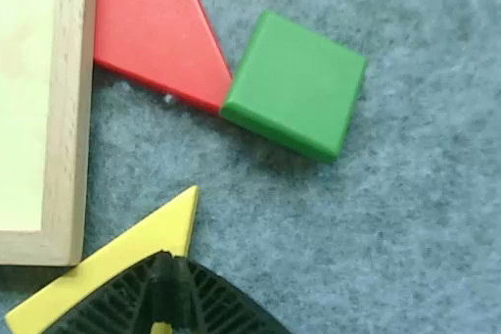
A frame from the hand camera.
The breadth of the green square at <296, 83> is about thirty-four millimetres.
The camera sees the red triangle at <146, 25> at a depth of one hundred forty-one millimetres.
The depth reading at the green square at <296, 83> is one hundred twenty-five millimetres.
